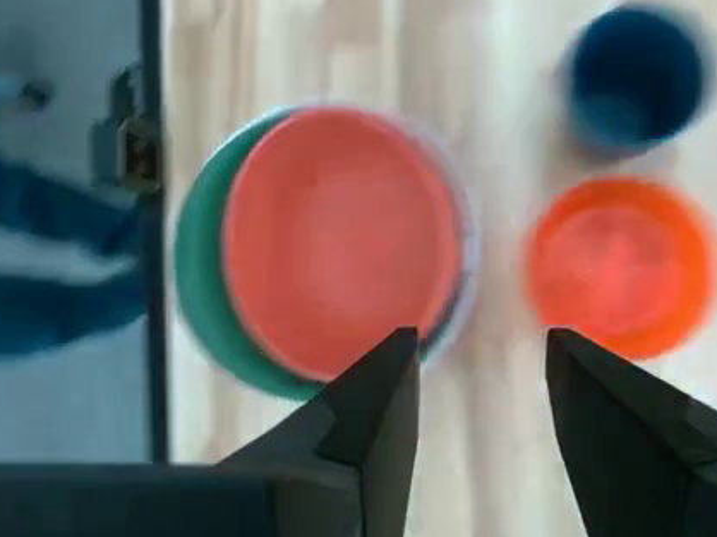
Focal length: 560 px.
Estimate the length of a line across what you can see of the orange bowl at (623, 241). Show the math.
Real size ≈ 12.1 cm
Edge pixels: (535, 228), (712, 299)
Size in the image = sqrt((712 - 535)^2 + (299 - 228)^2) = 191 px
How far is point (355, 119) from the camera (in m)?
0.310
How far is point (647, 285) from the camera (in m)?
0.392
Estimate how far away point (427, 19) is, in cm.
42.7
